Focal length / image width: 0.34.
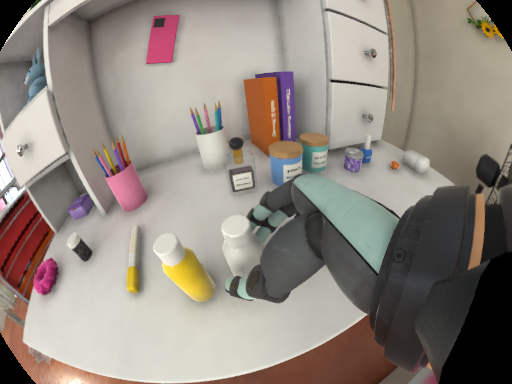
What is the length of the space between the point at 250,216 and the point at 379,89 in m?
0.502

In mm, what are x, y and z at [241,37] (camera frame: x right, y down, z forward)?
(-41, -440, 364)

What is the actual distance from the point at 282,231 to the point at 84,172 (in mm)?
420

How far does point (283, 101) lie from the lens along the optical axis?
0.362 m

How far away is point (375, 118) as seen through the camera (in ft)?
1.315

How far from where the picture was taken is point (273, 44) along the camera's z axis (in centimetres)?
40.0

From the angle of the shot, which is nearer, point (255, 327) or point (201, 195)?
point (255, 327)

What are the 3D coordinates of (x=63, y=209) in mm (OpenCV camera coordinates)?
(-604, 55, 310)

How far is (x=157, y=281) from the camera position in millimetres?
190

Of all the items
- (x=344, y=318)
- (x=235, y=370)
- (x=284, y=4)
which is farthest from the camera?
(x=284, y=4)

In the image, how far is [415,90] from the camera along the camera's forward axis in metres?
0.680

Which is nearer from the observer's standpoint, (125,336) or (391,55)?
(125,336)

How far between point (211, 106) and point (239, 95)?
0.293 ft

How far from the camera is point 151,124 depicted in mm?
423

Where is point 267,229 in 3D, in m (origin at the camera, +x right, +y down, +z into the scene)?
(0.012, 0.040, 0.185)

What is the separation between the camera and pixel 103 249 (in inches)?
9.14

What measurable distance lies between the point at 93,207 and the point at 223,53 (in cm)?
56.9

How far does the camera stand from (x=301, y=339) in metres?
0.127

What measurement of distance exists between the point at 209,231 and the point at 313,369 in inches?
33.06

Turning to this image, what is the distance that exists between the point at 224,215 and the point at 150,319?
196 mm

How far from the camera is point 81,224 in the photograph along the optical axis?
0.292 metres

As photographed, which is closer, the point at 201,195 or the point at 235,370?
the point at 235,370

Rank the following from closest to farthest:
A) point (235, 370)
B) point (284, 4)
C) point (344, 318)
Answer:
1. point (235, 370)
2. point (344, 318)
3. point (284, 4)
